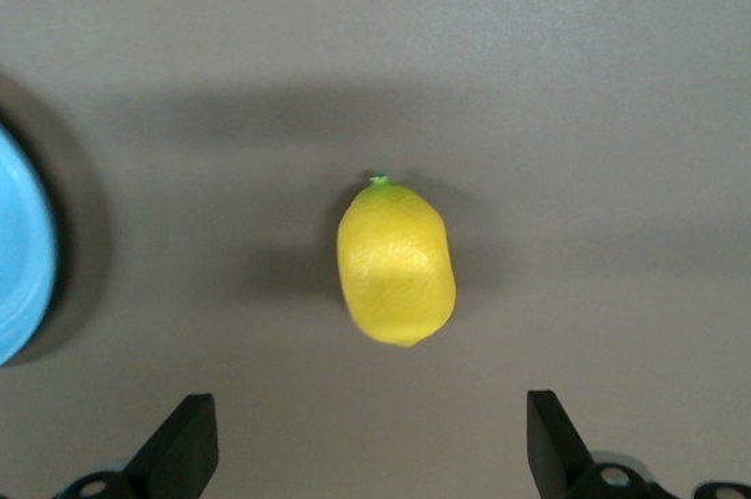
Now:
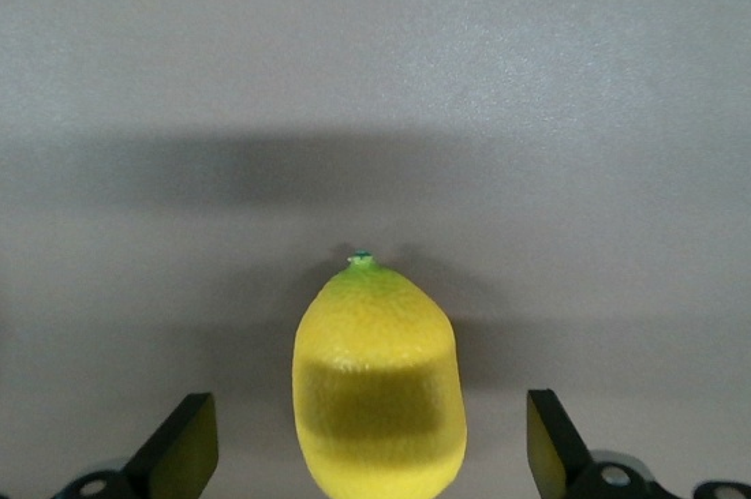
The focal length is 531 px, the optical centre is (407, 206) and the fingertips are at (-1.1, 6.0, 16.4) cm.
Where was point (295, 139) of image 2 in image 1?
[314, 90]
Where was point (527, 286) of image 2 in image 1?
[515, 203]
